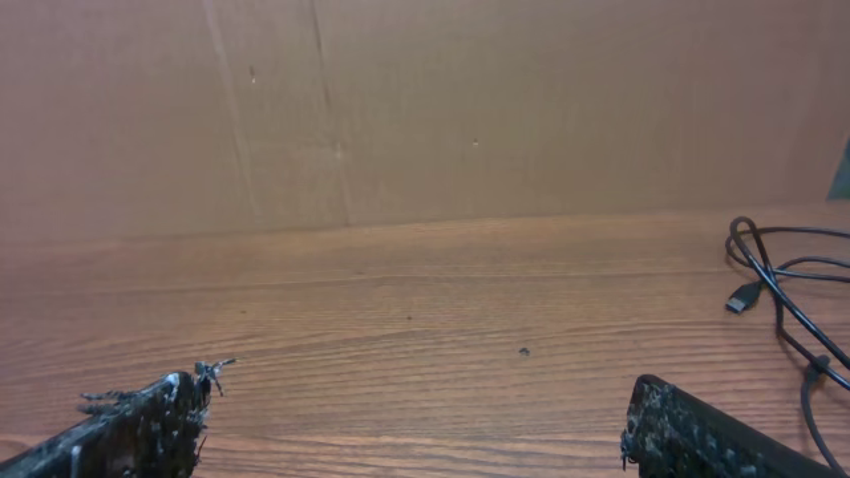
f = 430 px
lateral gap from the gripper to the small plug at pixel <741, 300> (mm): right: 297
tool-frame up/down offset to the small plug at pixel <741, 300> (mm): down: 149
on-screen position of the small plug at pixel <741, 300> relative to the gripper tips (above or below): above
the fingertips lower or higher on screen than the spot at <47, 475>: higher
